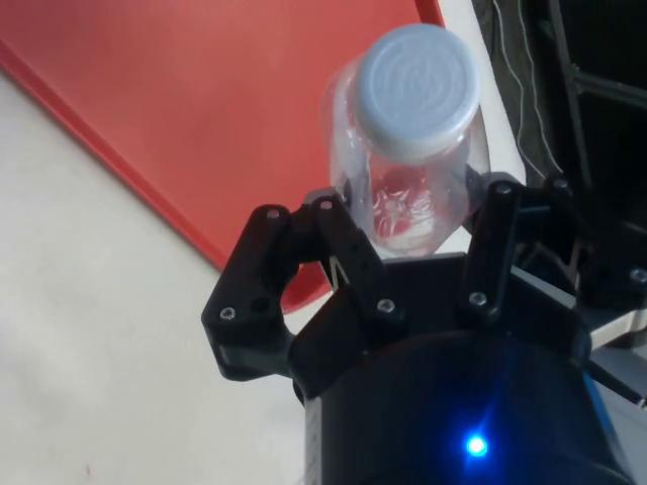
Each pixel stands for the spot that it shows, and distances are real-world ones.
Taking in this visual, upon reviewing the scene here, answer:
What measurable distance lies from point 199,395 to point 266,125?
0.750 ft

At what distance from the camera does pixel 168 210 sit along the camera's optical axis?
0.40 metres

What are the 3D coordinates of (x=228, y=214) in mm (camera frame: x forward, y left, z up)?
(440, 69, 28)

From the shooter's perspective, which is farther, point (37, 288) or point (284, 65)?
point (284, 65)

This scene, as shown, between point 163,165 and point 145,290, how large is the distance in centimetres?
9.2

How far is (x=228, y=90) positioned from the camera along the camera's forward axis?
39.5 cm

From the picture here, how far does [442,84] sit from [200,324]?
1.148 ft

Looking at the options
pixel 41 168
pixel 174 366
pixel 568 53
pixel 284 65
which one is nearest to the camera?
pixel 41 168

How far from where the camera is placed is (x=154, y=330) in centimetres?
44.5

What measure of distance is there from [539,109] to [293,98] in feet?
6.38

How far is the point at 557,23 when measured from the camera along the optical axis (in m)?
1.79

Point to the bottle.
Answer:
(409,202)

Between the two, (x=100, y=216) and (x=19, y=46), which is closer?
(x=19, y=46)

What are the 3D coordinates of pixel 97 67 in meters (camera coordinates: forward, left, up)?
(0.335, 0.123, 0.101)

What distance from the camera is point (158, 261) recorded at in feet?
1.38

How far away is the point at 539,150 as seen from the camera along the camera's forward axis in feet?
7.55

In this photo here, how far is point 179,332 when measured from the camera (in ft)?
1.51

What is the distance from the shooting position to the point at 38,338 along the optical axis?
38.6 centimetres
